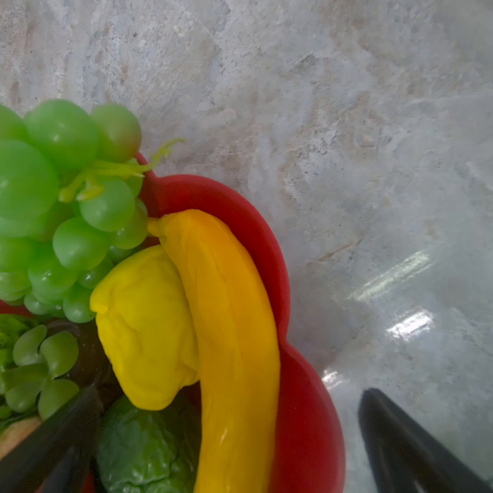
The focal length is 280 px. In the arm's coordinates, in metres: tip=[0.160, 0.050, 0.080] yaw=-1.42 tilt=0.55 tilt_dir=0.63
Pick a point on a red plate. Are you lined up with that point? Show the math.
Red plate: pixel (309, 468)
Spot straight below the gripper: (235, 404)
Error right in the image ≈ 0.025 m
Error up in the image ≈ -0.034 m
Image right, in the arm's axes = (cos(yaw), sin(yaw)) = (cos(-1.42), sin(-1.42)) = (0.150, -0.989)
Image up, in the arm's axes = (-sin(yaw), cos(yaw)) = (0.989, 0.150)
Move = error right · image right + error up · image up = 0.025 · (0.150, -0.989) + (-0.034) · (0.989, 0.150) = (-0.030, -0.030) m
Goal = tip + move = (0.160, 0.050) + (-0.030, -0.030) = (0.130, 0.020) m
Distance to move = √((-0.030)² + (-0.030)²) = 0.042 m
Lined up (within 0.02 m)? 0.042 ≥ 0.02, so no
